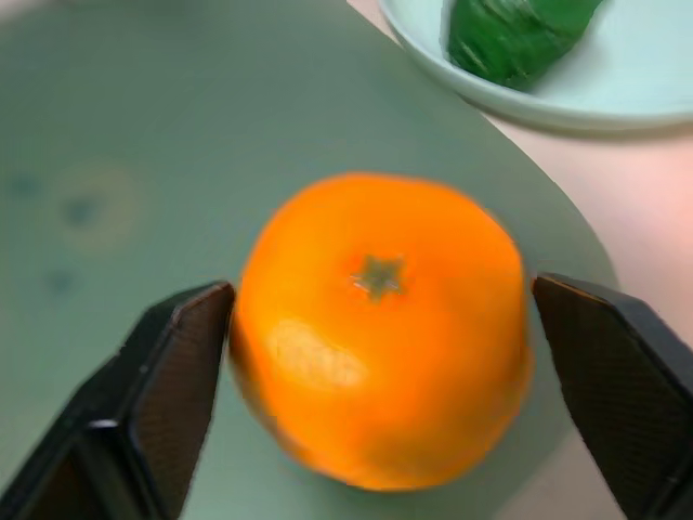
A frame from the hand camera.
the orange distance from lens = 8.0 cm
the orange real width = 5.9 cm
